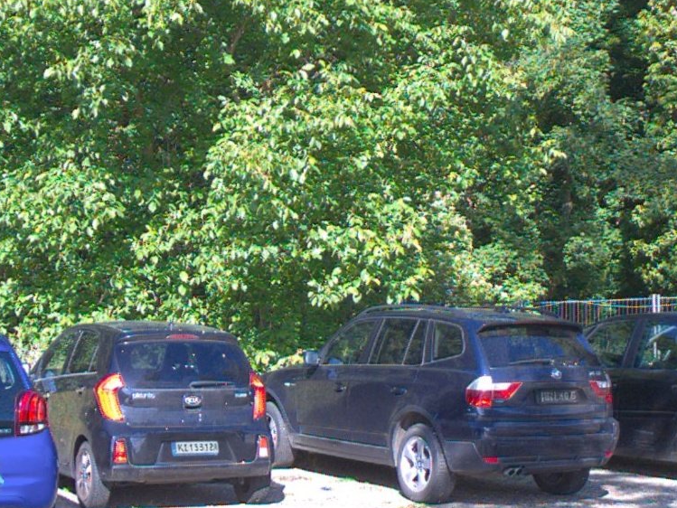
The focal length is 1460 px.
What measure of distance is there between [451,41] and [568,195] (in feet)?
63.9

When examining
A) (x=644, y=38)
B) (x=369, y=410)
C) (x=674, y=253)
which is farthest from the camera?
(x=644, y=38)

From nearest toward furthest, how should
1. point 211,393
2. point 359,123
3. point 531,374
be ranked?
1. point 211,393
2. point 531,374
3. point 359,123

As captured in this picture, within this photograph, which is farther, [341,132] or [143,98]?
[143,98]

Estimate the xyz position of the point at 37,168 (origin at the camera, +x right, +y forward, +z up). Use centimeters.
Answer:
(-425, 2060, 115)

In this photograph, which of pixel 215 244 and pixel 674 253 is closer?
pixel 215 244

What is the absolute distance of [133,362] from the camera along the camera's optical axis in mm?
11649

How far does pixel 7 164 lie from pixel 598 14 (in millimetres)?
21993

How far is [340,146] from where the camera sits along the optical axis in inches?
803

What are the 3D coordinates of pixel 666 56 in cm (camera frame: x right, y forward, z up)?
(857, 3861, 492)

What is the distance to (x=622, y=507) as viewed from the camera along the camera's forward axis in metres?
12.7

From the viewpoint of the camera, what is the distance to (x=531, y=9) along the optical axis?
66.0 feet

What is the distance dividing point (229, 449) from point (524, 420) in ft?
8.32

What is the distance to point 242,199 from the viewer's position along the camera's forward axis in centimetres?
1916

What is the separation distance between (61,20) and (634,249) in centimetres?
2433

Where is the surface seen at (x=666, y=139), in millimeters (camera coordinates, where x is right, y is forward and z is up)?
(8658, 38857, 2856)

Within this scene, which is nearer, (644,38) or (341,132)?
(341,132)

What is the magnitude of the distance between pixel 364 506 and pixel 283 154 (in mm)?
7361

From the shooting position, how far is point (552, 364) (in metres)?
12.5

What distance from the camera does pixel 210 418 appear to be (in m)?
11.8

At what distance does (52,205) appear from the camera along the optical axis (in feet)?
66.0

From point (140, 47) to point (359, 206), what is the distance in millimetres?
3636

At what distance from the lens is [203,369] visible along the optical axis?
43.2ft
